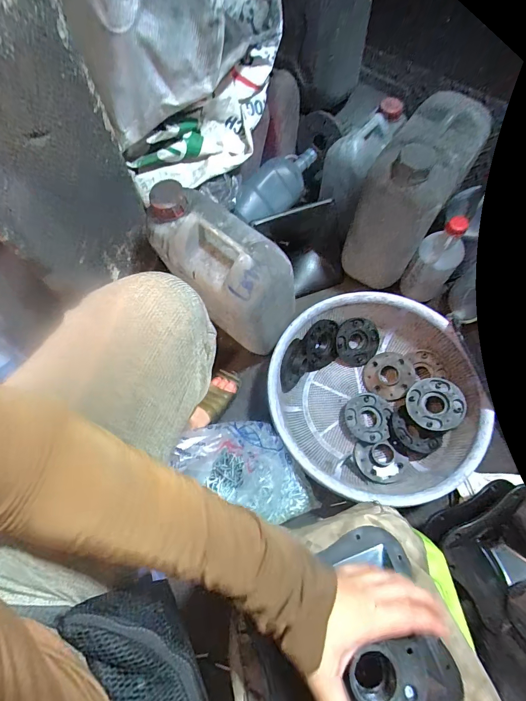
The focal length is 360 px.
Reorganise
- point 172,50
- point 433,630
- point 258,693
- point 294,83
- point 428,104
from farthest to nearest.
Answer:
point 294,83, point 428,104, point 172,50, point 258,693, point 433,630

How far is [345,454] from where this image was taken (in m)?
0.686

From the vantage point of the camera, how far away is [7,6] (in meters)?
0.329

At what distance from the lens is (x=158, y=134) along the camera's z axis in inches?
22.84

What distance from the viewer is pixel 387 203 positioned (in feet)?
2.013

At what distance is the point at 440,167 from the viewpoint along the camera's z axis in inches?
22.25

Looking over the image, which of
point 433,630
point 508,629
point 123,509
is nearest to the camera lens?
point 123,509

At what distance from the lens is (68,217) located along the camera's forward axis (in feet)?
1.695

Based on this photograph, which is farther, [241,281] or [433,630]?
[241,281]

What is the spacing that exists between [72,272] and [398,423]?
2.050 ft

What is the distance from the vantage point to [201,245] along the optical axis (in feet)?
1.757

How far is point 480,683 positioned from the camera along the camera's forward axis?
1.174 ft

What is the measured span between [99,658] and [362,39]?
1.037m

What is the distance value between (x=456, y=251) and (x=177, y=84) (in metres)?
0.532

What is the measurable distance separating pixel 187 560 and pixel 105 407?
13.1cm

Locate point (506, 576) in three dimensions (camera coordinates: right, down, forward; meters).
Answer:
(0.374, 0.349, 0.557)

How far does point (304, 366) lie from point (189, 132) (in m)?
0.458

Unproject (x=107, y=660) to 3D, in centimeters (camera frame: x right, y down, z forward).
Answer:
(-11.7, 23.4, 27.3)

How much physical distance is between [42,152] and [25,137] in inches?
1.07

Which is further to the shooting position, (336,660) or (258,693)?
(258,693)

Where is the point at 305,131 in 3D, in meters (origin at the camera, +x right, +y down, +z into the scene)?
(0.102, -0.523, 0.863)

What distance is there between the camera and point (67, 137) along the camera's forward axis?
441 millimetres

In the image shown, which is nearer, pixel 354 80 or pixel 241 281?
pixel 241 281
